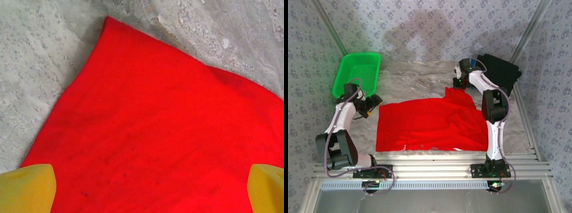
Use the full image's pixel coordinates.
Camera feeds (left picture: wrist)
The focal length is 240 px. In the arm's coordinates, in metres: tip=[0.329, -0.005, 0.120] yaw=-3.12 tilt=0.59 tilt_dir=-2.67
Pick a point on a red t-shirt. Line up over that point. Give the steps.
Red t-shirt: at (175, 143)
Going straight down, the gripper lands at: (79, 109)
Gap right in the image ≈ 0.092 m
Gap up in the image ≈ -0.049 m
Image right, in the arm's axes = (cos(yaw), sin(yaw)) = (cos(-3.12), sin(-3.12)) = (-1.000, -0.022)
Image up, in the arm's axes = (-sin(yaw), cos(yaw)) = (0.022, -1.000)
Move = gap right · image right + gap up · image up = 0.092 · (-1.000, -0.022) + (-0.049) · (0.022, -1.000) = (-0.093, 0.047) m
New position = tip + move = (0.329, -0.005) + (-0.093, 0.047) = (0.236, 0.042) m
Length of the move = √((-0.093)² + 0.047²) = 0.104 m
Lined up before the move (within 0.02 m)? 0.104 ≥ 0.02, so no
